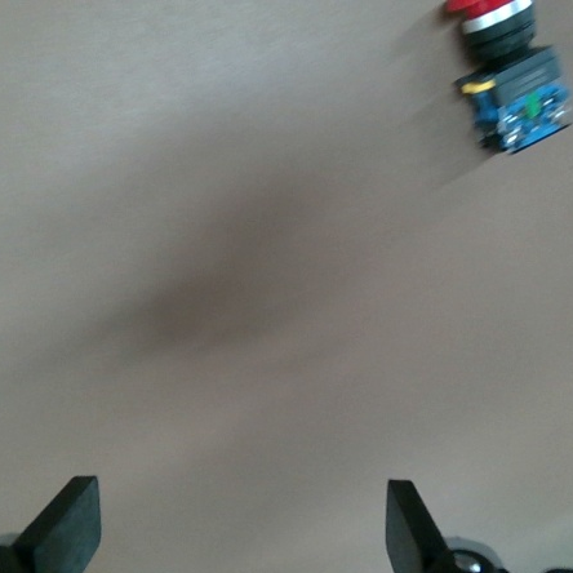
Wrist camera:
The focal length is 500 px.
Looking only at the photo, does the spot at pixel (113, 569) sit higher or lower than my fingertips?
lower
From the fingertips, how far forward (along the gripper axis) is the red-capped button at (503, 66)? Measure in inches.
4 in
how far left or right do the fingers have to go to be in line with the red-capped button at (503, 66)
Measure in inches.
right by 5 in
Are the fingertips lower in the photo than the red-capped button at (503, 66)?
yes
